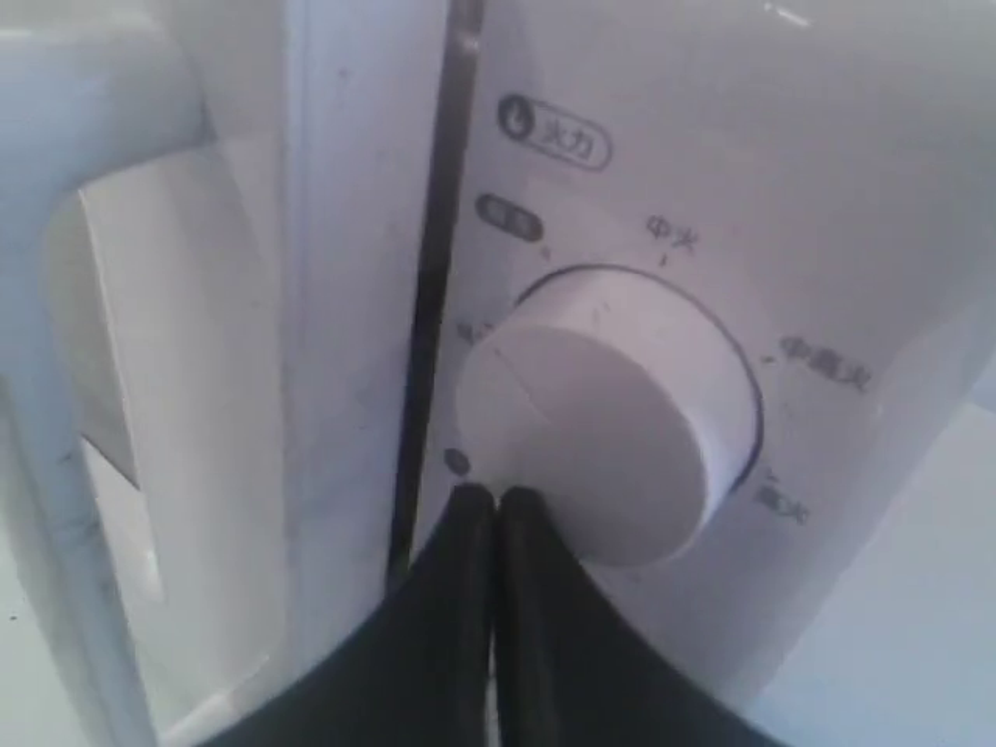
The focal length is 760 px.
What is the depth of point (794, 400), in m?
0.10
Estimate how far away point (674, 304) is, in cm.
10.5
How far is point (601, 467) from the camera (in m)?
0.10
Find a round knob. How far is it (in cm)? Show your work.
Location: (607, 444)
Opposite edges: (494, 330), (727, 491)
Size in pixels = √((727 − 494)² + (491 − 330)²) = 283 px
Actual size ≈ 3.7 cm
Depth = focal length × actual size ÷ size in pixels = 760 × 3.7 ÷ 283 = 9.9 cm
